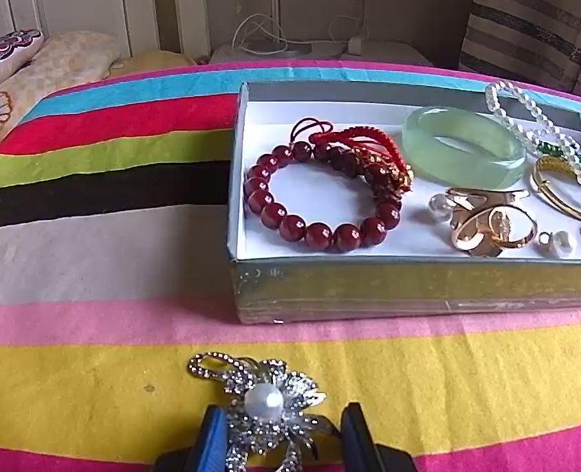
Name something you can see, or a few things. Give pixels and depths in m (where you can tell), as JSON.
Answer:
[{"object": "striped bedspread", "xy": [45, 385], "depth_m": 0.131}, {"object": "silver brooch", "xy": [265, 418], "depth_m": 0.116}, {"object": "pale green bangle", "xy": [465, 147]}, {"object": "red bead bracelet", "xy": [320, 198]}, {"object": "shallow tray", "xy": [478, 281], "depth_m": 0.141}, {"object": "white bead string", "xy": [555, 133]}]

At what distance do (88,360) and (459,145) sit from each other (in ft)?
0.806

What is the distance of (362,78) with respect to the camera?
36.0 centimetres

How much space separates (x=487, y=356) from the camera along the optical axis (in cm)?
14.1

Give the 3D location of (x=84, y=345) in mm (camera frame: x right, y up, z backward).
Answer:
(-79, -39, -146)

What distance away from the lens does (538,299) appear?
0.150 m

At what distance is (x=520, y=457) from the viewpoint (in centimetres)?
11.0

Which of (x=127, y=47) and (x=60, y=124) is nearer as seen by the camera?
(x=60, y=124)

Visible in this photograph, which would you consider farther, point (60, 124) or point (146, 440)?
point (60, 124)

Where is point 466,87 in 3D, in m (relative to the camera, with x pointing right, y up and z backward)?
(0.166, 0.148, -0.366)

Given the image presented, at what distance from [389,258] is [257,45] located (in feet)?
3.105

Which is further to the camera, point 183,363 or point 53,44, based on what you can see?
point 53,44

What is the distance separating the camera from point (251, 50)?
92.9cm

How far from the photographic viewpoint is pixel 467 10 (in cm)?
98.1

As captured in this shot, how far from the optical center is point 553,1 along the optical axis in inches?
25.14

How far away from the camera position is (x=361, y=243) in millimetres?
177

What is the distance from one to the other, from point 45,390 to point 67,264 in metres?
0.068

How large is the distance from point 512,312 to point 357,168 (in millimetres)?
105
